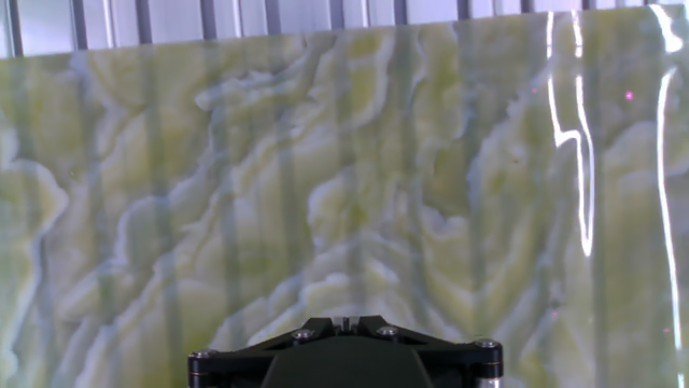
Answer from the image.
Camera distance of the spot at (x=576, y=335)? approx. 32.4 cm
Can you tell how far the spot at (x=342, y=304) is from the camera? approx. 31.8 cm
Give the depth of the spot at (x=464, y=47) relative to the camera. approx. 30.8 cm
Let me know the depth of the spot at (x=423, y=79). approx. 30.9 cm
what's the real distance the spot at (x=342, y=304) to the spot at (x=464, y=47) approx. 18.2 cm
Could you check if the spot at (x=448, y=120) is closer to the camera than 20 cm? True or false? false
